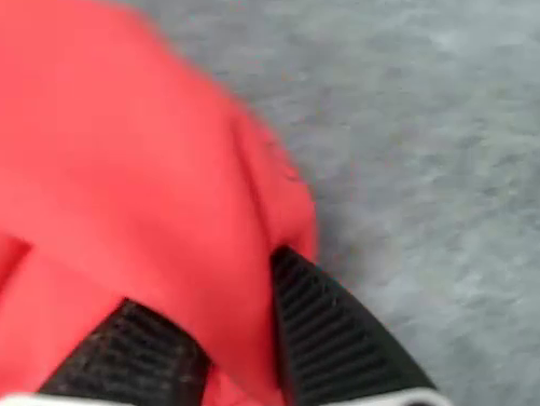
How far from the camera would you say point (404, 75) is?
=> 16.6 cm.
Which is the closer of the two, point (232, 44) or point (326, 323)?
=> Point (326, 323).
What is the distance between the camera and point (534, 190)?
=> 17.5 cm.
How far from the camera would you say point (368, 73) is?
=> 16.6 cm.
